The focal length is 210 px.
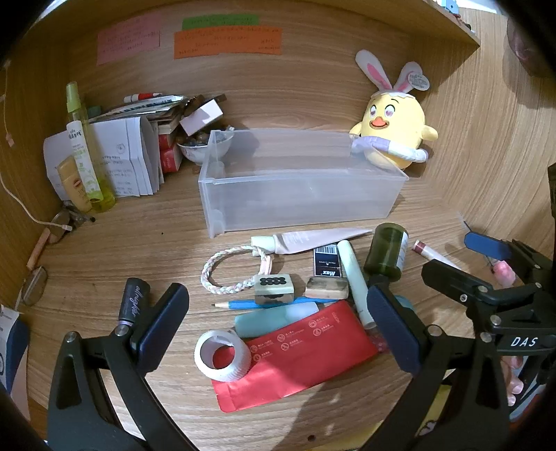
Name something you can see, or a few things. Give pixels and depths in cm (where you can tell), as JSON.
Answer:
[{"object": "black tube", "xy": [133, 301], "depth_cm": 14.7}, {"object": "red pouch", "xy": [298, 357], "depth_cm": 13.5}, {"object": "pink tube", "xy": [305, 239], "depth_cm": 23.7}, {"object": "spray bottle", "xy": [81, 149]}, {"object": "empty clear plastic bin", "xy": [298, 194]}, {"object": "dark green bottle", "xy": [387, 251], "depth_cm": 18.9}]

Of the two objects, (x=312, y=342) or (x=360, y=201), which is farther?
(x=360, y=201)

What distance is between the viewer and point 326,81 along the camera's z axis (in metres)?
0.380

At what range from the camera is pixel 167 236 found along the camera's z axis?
9.52 inches

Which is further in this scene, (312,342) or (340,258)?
(340,258)

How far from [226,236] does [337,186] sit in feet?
0.464

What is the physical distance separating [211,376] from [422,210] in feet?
1.282

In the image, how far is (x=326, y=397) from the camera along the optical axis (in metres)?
0.123

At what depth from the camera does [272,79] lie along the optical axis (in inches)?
14.17

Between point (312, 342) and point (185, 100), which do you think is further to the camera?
point (185, 100)

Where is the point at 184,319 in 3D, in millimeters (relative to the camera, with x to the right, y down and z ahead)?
(-85, 87, 167)

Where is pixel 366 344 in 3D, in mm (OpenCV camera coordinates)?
(65, 89, 131)

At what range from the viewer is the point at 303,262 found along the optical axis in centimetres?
22.7

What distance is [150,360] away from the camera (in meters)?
0.059

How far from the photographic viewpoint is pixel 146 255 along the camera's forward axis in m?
0.216

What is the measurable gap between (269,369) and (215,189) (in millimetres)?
168

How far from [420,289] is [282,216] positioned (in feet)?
0.623

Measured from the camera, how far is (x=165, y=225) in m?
0.256
